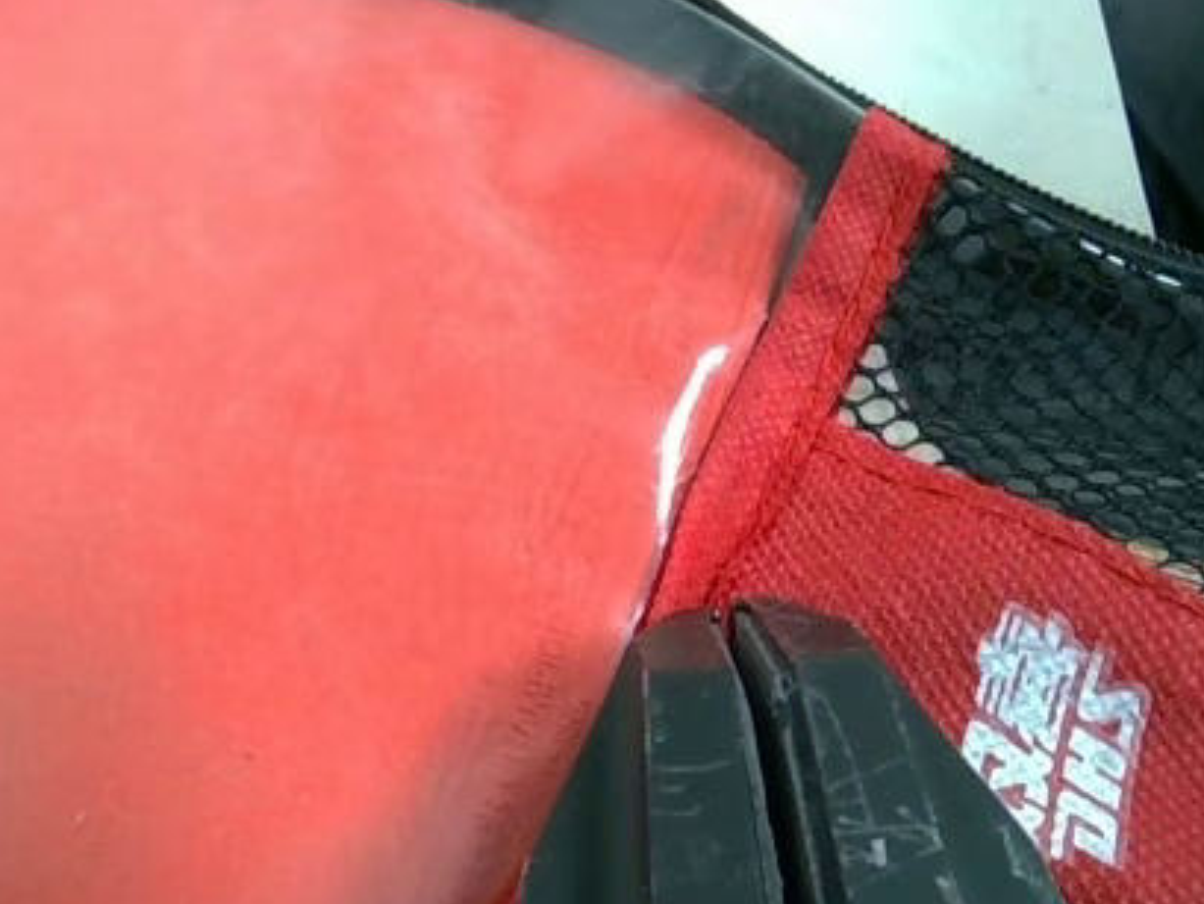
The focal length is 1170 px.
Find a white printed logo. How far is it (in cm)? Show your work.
Position in the image: (1052, 737)
Edge pixels: (972, 721), (1137, 749)
Apparent size = √((1137 − 972)² + (749 − 721)²) = 167 px
Real size ≈ 1.5 cm
Depth = focal length × real size / apparent size = 1170 × 1.5 / 167 = 10.5 cm
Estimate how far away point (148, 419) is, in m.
0.111
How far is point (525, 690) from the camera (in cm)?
10.3
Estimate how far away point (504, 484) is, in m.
0.113
